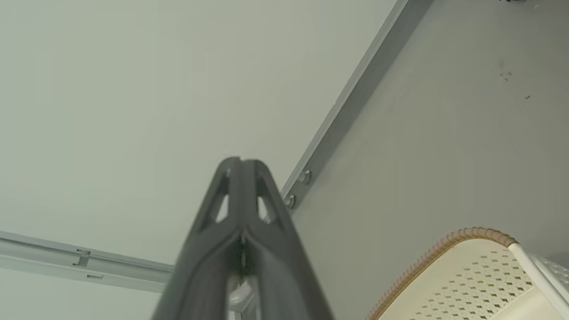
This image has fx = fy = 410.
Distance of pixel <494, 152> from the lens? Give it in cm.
It's about 62.4 cm away.
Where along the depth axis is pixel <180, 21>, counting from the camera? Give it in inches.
Maybe 28.2 in.
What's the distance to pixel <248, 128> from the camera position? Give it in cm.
The depth is 88.9 cm.
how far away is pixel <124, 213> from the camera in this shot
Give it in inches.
Pixel <124, 213> sits about 38.7 in away.
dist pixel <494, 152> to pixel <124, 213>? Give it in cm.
79.9 cm
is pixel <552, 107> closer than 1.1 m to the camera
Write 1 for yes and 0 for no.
1
